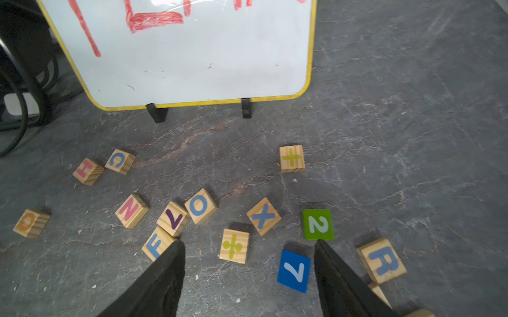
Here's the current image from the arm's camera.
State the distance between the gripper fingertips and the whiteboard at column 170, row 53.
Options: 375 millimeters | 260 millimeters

260 millimeters

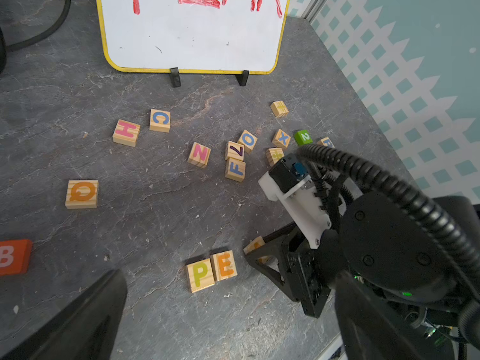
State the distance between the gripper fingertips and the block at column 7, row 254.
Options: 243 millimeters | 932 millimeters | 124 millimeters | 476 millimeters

243 millimeters

